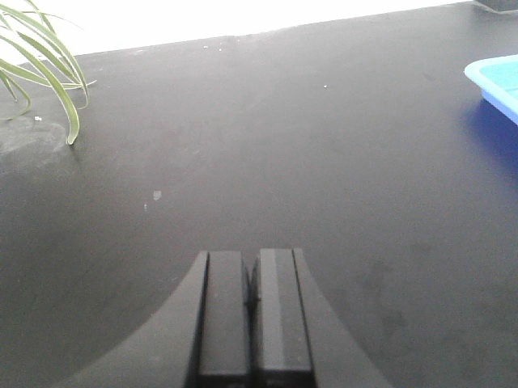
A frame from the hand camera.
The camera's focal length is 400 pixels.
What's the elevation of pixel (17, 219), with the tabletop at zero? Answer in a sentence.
Its height is 0.0 cm.
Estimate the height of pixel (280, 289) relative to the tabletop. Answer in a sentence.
Its height is 14.3 cm.
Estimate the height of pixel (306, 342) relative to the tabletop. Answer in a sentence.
Its height is 14.7 cm.
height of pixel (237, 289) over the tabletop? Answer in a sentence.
Its height is 14.2 cm.
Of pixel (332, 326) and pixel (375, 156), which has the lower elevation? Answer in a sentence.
Pixel (375, 156) is lower.
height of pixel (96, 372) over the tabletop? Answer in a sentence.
Its height is 15.9 cm.
